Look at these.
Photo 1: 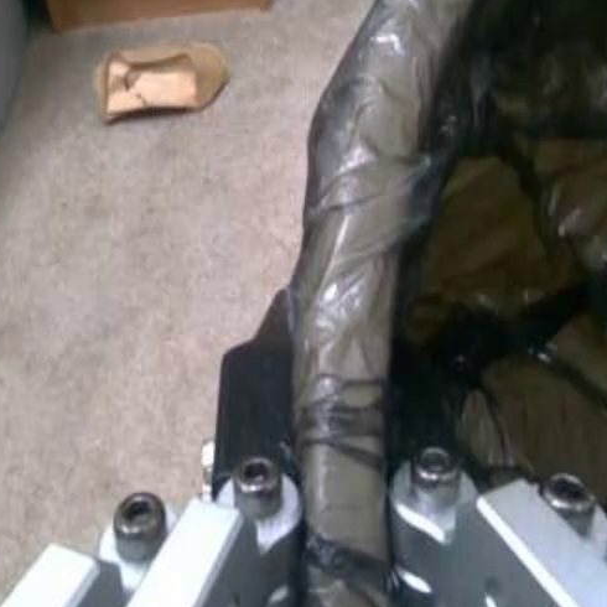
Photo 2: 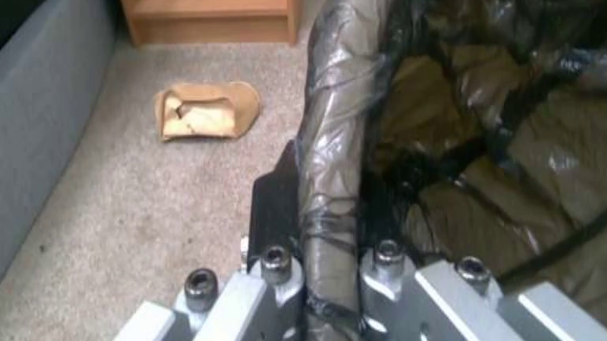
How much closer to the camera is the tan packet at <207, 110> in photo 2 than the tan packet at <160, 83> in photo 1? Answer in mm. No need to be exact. 199 mm
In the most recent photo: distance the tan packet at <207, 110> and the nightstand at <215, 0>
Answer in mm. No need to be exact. 302 mm
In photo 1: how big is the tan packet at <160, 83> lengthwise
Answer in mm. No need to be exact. 201 mm
